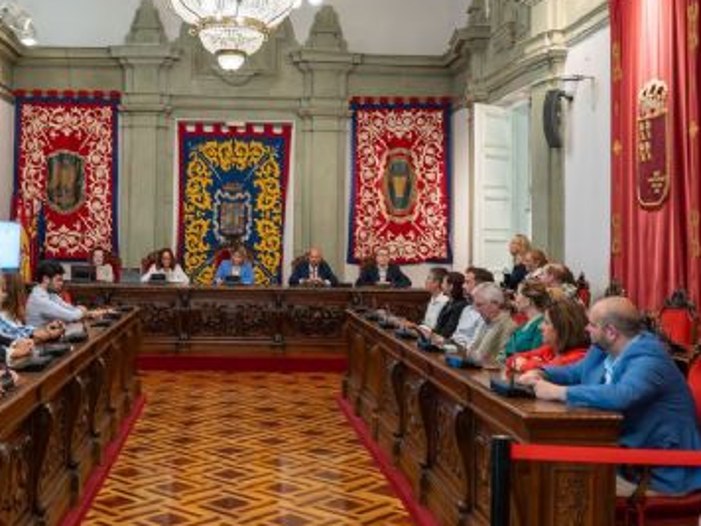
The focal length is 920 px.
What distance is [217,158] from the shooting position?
1288 centimetres

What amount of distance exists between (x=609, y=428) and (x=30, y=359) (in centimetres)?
246

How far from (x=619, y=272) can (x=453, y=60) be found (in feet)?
19.3

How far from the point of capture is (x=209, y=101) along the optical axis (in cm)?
1275

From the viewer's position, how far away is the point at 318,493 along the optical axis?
5.18m

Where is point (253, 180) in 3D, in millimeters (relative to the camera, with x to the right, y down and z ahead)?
(-1383, -1172, 12957)

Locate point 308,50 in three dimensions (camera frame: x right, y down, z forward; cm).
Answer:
(-59, -298, 1279)

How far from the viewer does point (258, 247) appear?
13.0m

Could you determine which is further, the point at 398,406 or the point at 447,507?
the point at 398,406

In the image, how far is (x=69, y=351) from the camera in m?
4.65

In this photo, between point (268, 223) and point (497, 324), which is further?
point (268, 223)

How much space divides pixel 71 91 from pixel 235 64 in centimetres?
497

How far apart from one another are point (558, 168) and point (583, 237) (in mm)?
882

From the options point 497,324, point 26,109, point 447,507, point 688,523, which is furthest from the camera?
point 26,109

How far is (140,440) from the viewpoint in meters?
6.35

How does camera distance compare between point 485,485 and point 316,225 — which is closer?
point 485,485

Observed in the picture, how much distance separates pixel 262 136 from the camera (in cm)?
1297

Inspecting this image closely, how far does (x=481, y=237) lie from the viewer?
11306 millimetres

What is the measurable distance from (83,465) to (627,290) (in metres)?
4.34

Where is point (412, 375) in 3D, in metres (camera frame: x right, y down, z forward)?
(0.36, 0.65, 5.53)

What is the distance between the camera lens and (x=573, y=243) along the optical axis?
8.68 m

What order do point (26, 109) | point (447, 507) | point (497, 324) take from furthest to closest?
point (26, 109) > point (497, 324) > point (447, 507)

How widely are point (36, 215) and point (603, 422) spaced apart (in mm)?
10435
